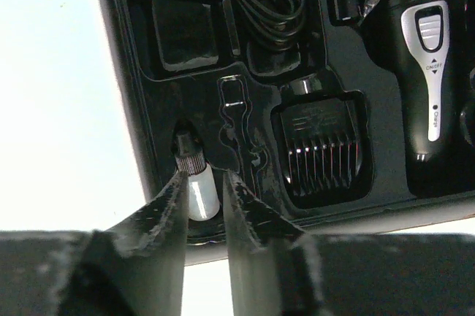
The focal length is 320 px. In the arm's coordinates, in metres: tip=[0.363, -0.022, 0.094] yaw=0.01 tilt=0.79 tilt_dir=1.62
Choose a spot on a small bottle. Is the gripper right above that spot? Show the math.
Small bottle: at (192, 164)
Where the gripper would land: (208, 168)
Error right in the picture ≈ -0.009 m
Error up in the picture ≈ 0.002 m
Picture right, in the arm's axes = (cos(yaw), sin(yaw)) = (cos(0.01), sin(0.01)) = (1.000, 0.010)
Picture up, in the arm's axes = (-sin(yaw), cos(yaw)) = (-0.010, 1.000)
Move = error right × picture right + error up × picture up = -0.009 × (1.000, 0.010) + 0.002 × (-0.010, 1.000) = (-0.009, 0.002) m
Goal = tip + move = (0.363, -0.022) + (-0.009, 0.002) = (0.354, -0.020) m
Length of the move = √((-0.009)² + 0.002²) = 0.009 m
Lined up (within 0.02 m)? 0.009 < 0.02, so yes
